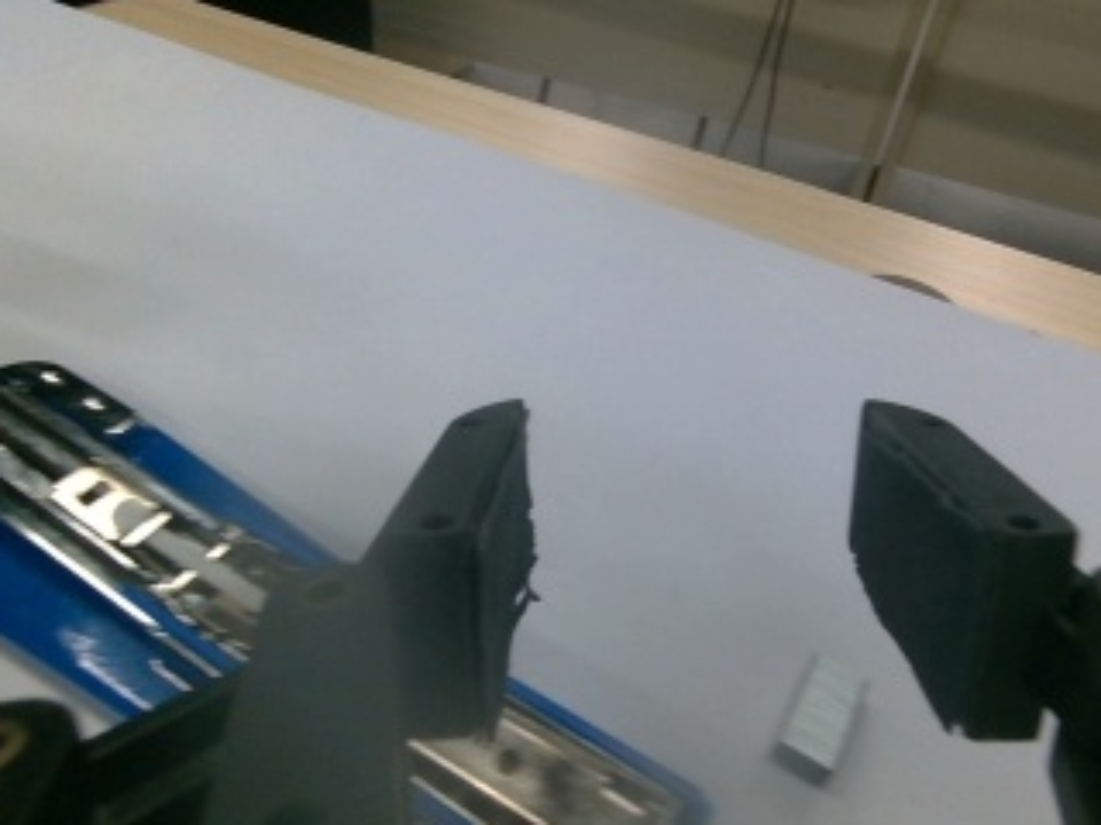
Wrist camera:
(1) What is the distance between the staples @ (820,716) and the stapler @ (122,551), measured point to point?
Solution: approx 0.150 meters
(2) What's the end-to-end length of the staples?
Solution: I'd guess 0.027 meters.
(3) How wide is the staples, for grasping purposes?
Solution: 0.013 meters or so.
